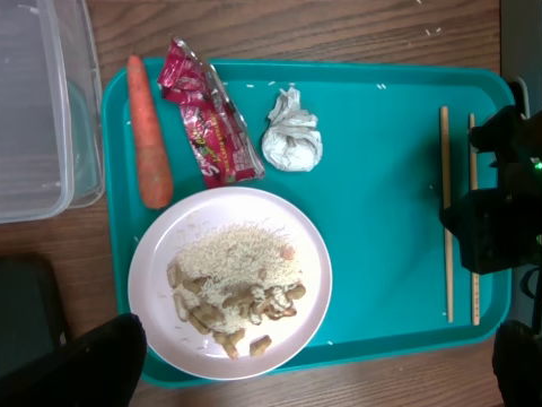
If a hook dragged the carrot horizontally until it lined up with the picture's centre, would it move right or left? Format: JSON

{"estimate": "right"}

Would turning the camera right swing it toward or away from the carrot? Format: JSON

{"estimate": "away from"}

